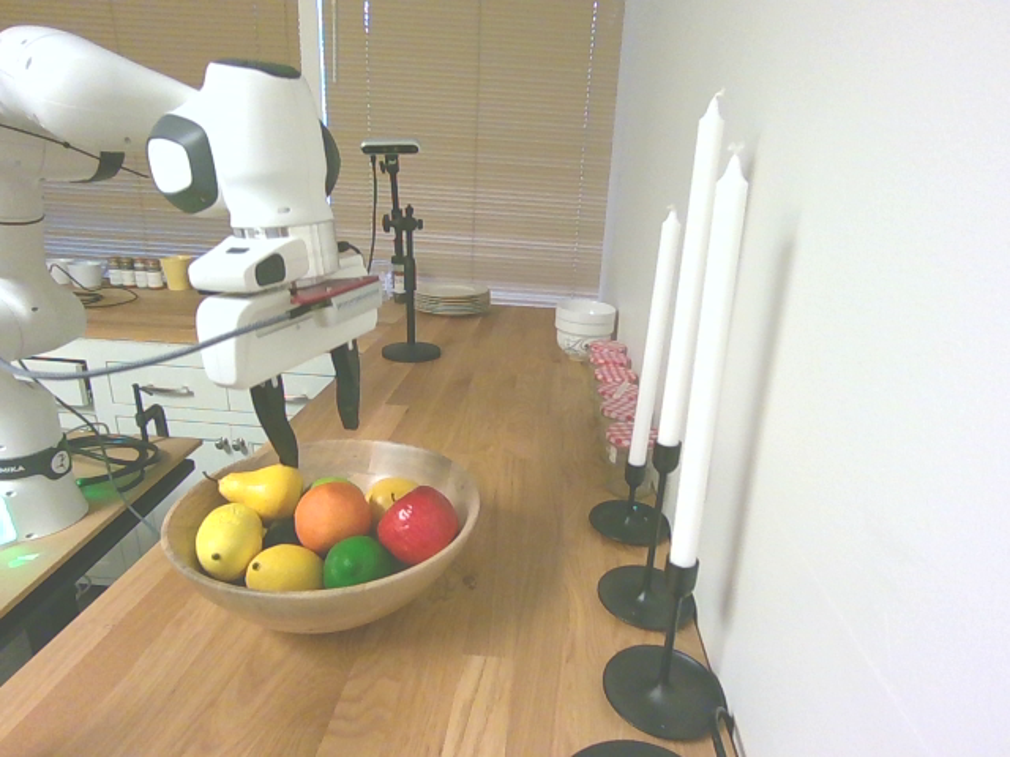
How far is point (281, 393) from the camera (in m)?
0.548
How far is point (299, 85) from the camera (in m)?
0.490
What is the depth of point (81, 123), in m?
0.635
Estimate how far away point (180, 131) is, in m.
0.500
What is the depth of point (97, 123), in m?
0.639
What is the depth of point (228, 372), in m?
0.489
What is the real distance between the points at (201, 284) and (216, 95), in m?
0.148
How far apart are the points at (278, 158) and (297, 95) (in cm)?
5.3
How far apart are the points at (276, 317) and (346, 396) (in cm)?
13.4
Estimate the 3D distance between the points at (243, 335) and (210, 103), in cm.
18.5
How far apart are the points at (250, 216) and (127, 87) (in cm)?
28.6
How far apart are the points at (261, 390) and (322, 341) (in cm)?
7.4
